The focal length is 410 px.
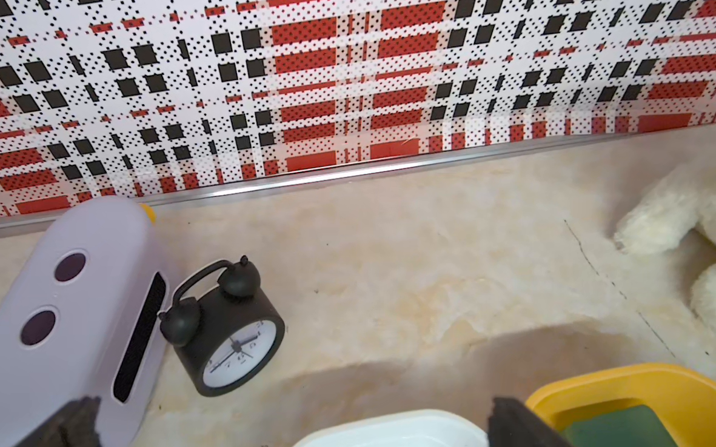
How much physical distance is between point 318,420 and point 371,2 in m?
0.370

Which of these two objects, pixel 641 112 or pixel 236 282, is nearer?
pixel 236 282

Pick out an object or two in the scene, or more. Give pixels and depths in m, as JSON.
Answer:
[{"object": "black alarm clock", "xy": [228, 334], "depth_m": 0.307}, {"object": "lilac box", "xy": [65, 327], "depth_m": 0.268}]

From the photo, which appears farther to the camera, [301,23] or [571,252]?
[571,252]

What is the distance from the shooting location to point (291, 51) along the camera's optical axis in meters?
0.422

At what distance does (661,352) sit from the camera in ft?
1.374

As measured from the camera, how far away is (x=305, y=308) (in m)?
0.413

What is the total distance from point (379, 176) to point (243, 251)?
0.191 meters

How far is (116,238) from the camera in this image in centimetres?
31.2

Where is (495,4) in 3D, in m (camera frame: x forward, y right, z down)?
(0.448, 0.141, -0.218)

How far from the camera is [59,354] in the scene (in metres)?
0.258

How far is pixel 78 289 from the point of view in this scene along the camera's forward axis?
286 mm

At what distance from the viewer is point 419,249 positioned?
46.4cm

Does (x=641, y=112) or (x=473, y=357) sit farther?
(x=641, y=112)

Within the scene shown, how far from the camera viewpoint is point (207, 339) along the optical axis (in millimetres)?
305

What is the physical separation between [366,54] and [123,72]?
26.3 centimetres

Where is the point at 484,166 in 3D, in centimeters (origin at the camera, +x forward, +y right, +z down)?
(54.2, 15.2, -6.9)

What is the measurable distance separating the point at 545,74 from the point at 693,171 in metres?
0.188
